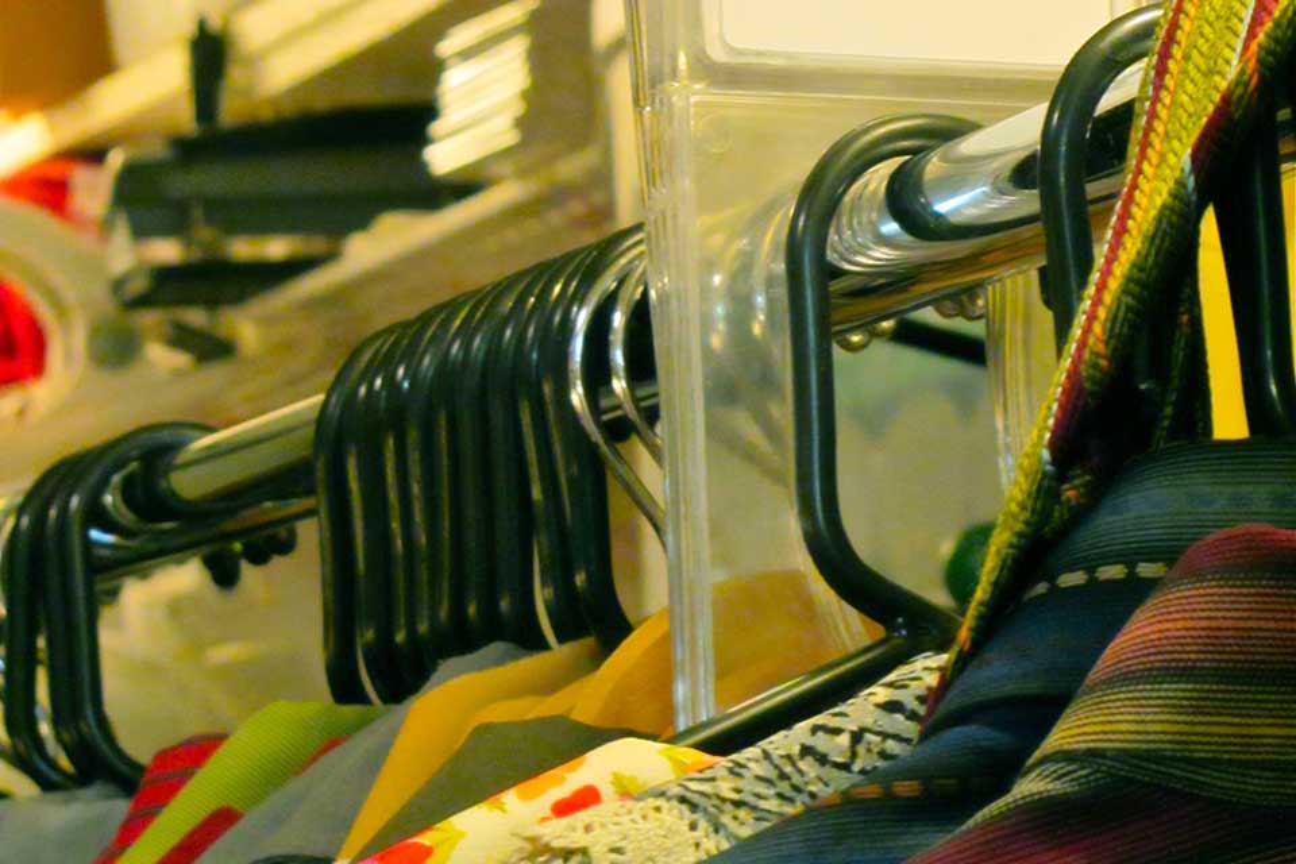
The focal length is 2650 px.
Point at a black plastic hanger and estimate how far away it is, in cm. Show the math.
Position in the image: (820, 374)
Endpoints: (840, 139), (852, 605)
Size in the image = √((852 − 840)² + (605 − 139)²) = 466 px
Physical size ≈ 9.5 cm
Distance from the camera = focal length × physical size / size in the image = 2650 × 9.5 / 466 = 54.0 cm
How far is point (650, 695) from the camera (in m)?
0.586
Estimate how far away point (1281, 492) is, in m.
0.389
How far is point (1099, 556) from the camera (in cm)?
39.8
